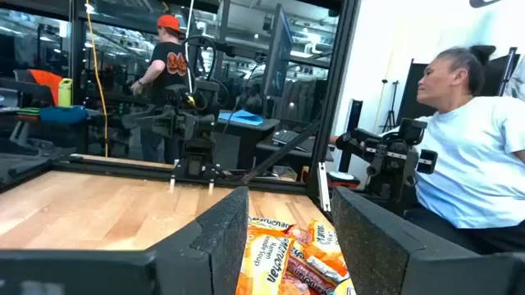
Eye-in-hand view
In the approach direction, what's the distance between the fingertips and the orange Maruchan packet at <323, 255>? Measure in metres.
0.209 m

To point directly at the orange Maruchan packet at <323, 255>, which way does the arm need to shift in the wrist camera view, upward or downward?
down

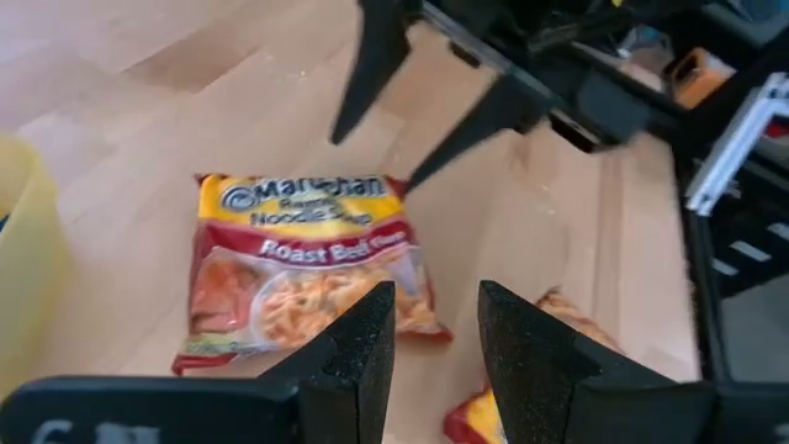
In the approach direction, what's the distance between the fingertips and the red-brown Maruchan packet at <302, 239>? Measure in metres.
0.102 m

